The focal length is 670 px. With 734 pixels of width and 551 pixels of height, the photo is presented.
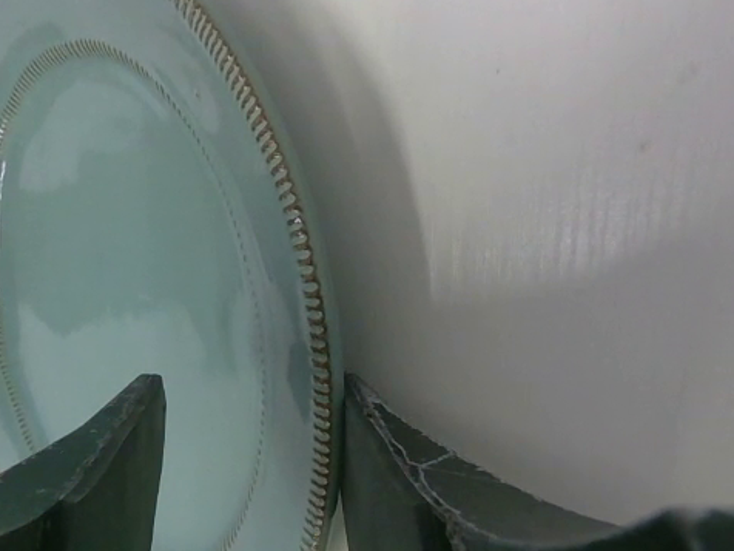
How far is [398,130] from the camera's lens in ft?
0.43

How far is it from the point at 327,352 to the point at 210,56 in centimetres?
6.8

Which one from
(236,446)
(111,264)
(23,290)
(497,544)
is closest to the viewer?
(497,544)

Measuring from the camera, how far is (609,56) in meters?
0.11

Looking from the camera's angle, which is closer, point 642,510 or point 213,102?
point 642,510

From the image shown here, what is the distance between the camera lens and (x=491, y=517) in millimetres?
73

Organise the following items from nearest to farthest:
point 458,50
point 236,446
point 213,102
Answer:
point 458,50, point 213,102, point 236,446

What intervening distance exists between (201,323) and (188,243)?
2.1 cm

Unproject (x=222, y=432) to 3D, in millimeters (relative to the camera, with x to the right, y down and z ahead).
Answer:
(-38, 41, 170)

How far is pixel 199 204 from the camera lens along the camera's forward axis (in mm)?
162

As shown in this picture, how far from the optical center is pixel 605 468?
116 mm

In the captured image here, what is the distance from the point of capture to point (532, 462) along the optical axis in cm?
12.4

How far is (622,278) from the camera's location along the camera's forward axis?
0.11 metres

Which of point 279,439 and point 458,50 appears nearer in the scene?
point 458,50

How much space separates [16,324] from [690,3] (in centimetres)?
24.3

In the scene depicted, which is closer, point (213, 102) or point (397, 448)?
point (397, 448)

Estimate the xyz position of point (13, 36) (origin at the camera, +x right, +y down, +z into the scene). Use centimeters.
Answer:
(-11.0, -7.5, 19.6)

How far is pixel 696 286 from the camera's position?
0.10m

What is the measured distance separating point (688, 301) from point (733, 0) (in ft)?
0.13

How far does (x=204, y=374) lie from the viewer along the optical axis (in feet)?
0.57

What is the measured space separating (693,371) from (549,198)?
0.110 feet

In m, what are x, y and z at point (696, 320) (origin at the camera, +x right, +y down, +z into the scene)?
(0.047, 0.007, 0.105)

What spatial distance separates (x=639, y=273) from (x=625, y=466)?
0.03 m
